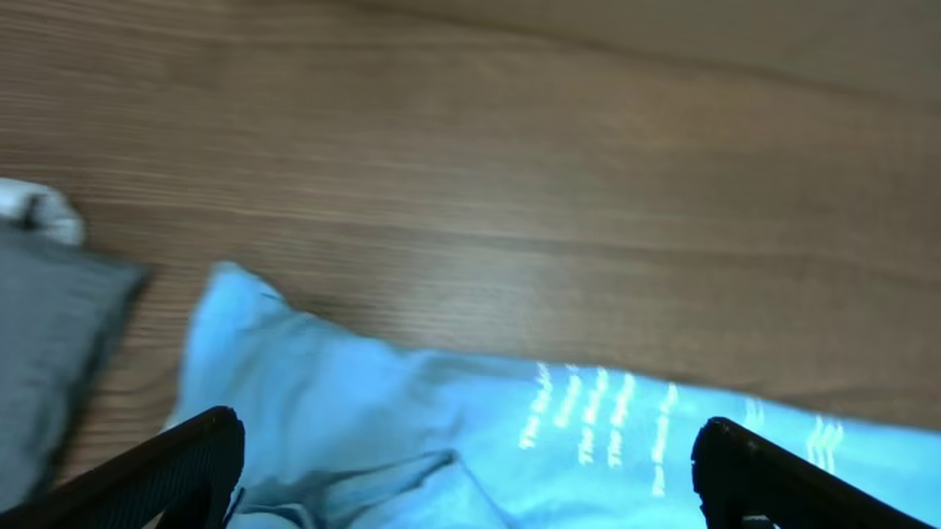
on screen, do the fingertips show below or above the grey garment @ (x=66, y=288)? below
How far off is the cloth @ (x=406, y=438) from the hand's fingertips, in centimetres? 21.0 cm
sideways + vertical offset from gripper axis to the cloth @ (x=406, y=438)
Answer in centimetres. 3.9 cm to the left, then 14.9 cm down
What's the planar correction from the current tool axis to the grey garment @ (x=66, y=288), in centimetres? 19.7 cm to the left, then 3.9 cm down
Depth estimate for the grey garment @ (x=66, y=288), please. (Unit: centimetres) 23.0 cm
